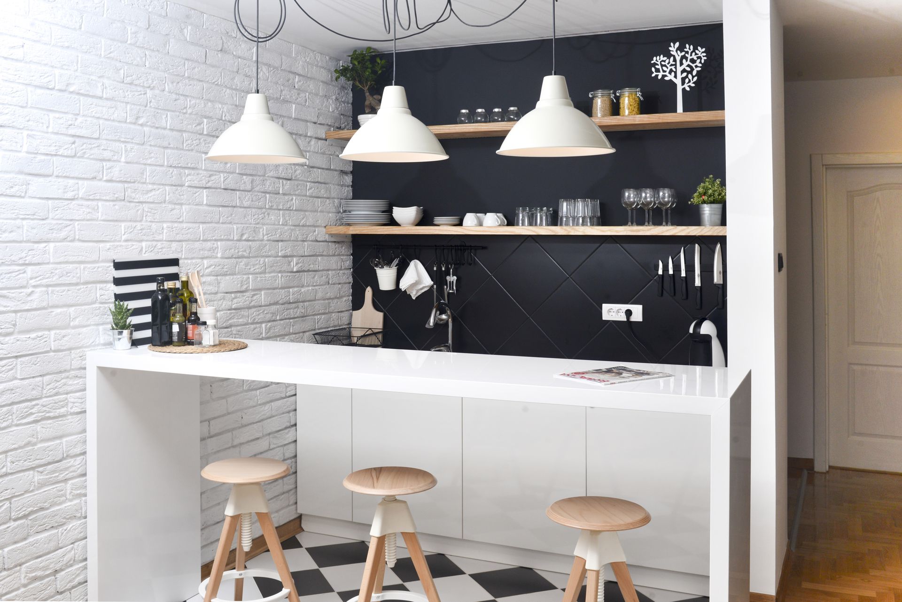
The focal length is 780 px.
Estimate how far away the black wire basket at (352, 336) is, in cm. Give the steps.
Edges: (312, 334), (382, 338)
Actual span parallel to the image plane ~ 38.5 cm
Span in the image = sqrt((382 - 312)**2 + (338 - 334)**2) = 70 px
Distance from the camera = focal length * actual span / span in the image = 780 * 38.5 / 70 = 429.0 cm
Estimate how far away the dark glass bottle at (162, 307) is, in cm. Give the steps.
Edges: (161, 277), (160, 346)
Actual span parallel to the image plane ~ 25.7 cm
Span in the image = sqrt((161 - 160)**2 + (346 - 277)**2) = 69 px
Distance from the camera = focal length * actual span / span in the image = 780 * 25.7 / 69 = 290.5 cm
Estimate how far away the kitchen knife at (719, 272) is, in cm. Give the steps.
Edges: (717, 243), (719, 308)
Actual span parallel to the image plane ~ 30.8 cm
Span in the image = sqrt((719 - 717)**2 + (308 - 243)**2) = 65 px
Distance from the camera = focal length * actual span / span in the image = 780 * 30.8 / 65 = 369.6 cm
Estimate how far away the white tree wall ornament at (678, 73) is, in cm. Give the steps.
Edges: (704, 47), (677, 112)
Actual span parallel to the image plane ~ 33.0 cm
Span in the image = sqrt((704 - 677)**2 + (112 - 47)**2) = 70 px
Distance from the camera = focal length * actual span / span in the image = 780 * 33.0 / 70 = 367.7 cm
